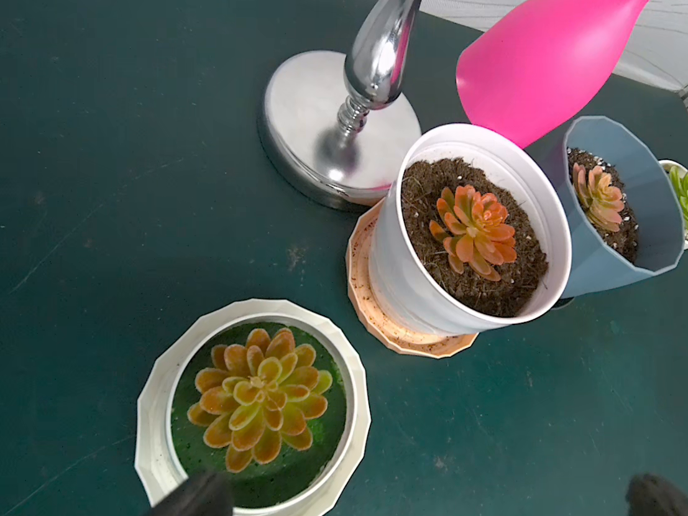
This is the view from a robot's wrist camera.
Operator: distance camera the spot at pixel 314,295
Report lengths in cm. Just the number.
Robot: 33.0
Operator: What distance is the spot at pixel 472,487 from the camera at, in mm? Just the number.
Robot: 307
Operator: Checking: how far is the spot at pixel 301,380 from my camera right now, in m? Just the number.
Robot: 0.220
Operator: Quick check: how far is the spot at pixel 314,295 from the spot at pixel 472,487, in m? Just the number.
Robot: 0.184
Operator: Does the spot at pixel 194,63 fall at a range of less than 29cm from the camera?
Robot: no
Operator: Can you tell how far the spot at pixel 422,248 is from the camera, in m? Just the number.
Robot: 0.258
